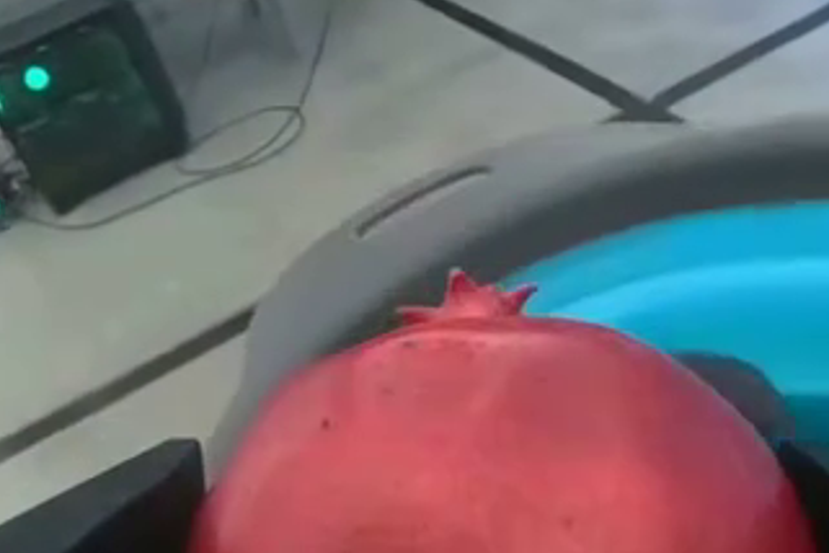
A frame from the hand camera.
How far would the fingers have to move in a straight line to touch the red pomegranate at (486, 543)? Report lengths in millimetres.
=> Around 34 mm
